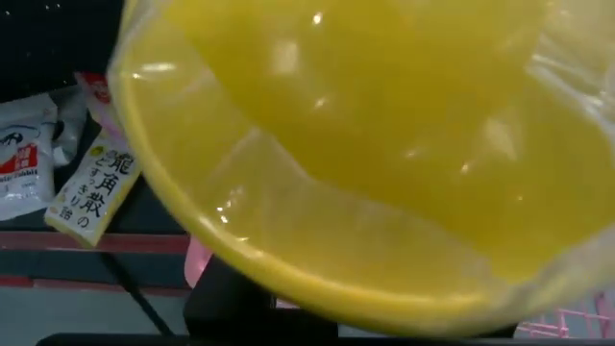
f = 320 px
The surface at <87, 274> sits 91.4 centimeters from the camera.
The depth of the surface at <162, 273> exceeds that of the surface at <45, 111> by 30.4 centimeters.
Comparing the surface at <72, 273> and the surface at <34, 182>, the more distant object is the surface at <72, 273>.
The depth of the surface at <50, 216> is 50.3 centimeters.
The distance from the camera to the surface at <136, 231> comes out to 48.7 centimeters.
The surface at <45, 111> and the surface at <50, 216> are 19.9 centimeters apart.
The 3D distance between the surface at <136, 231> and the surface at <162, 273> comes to 44.6 centimeters.
